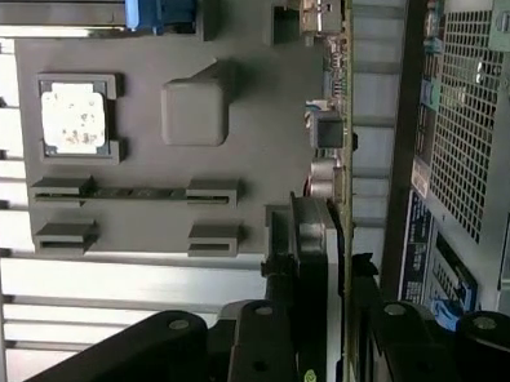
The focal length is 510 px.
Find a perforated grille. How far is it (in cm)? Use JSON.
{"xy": [473, 69], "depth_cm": 26.2}
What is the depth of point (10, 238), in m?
0.401
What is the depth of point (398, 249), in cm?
37.9
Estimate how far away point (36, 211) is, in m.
0.387
